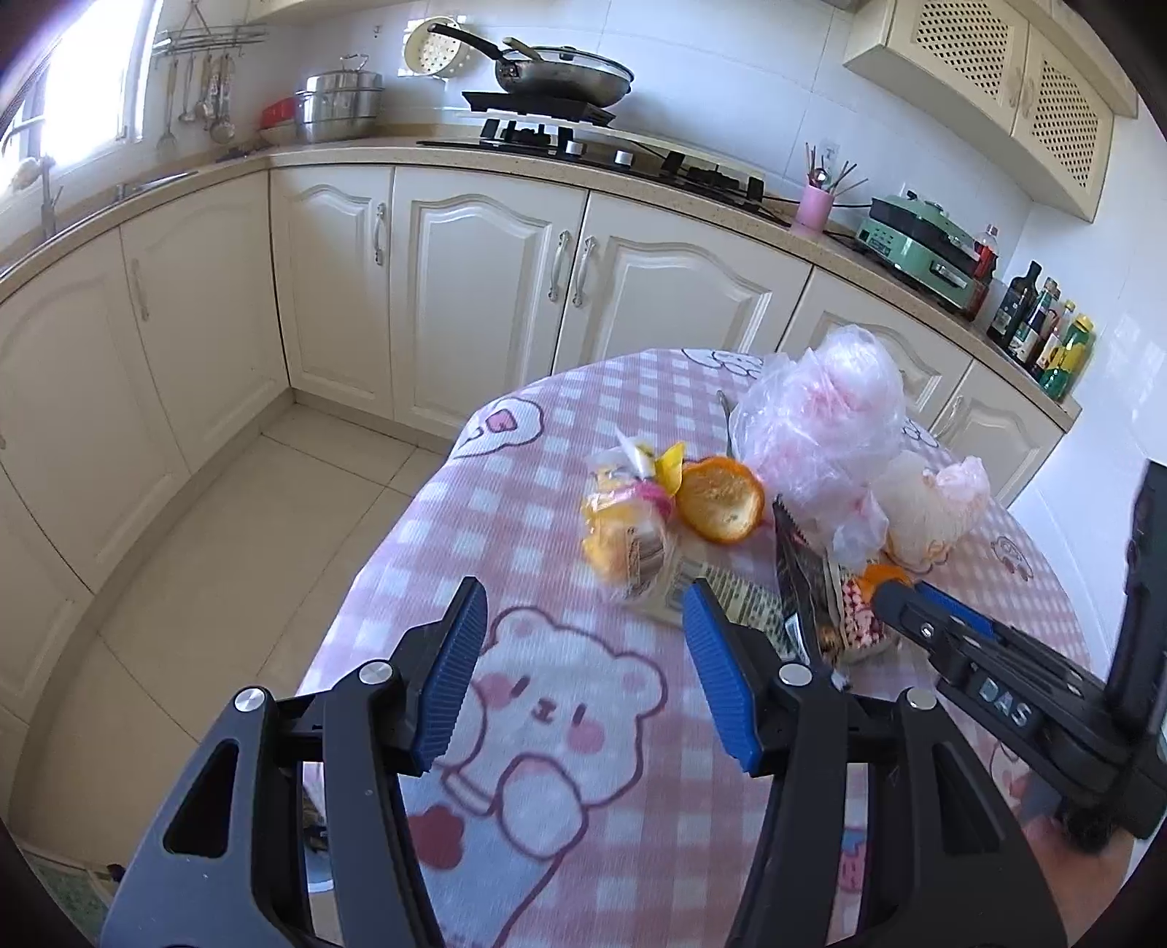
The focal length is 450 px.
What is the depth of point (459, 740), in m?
0.121
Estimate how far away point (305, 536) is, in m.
0.915
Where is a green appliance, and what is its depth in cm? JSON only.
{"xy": [909, 232], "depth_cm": 66.0}
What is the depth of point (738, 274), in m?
0.697
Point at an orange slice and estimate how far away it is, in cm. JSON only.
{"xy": [719, 498], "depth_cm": 20.1}
